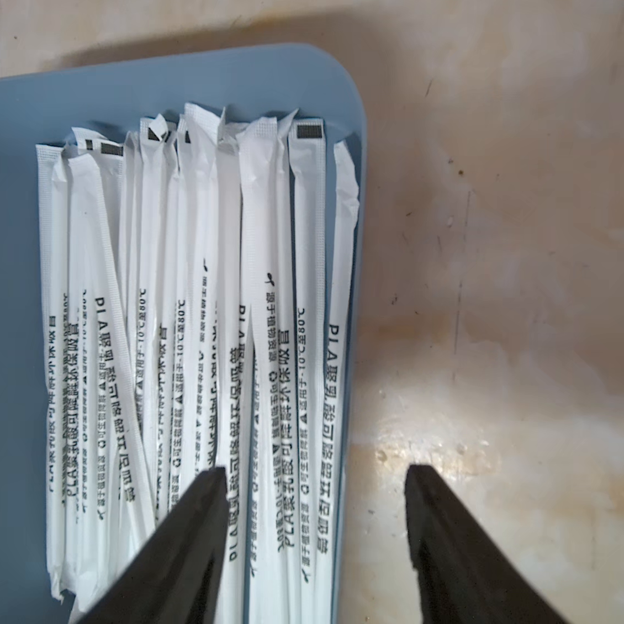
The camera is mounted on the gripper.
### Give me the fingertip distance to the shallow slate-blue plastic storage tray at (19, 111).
201 mm.

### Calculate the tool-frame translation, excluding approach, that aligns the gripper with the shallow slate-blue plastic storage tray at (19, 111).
Left by 137 mm, up by 79 mm.

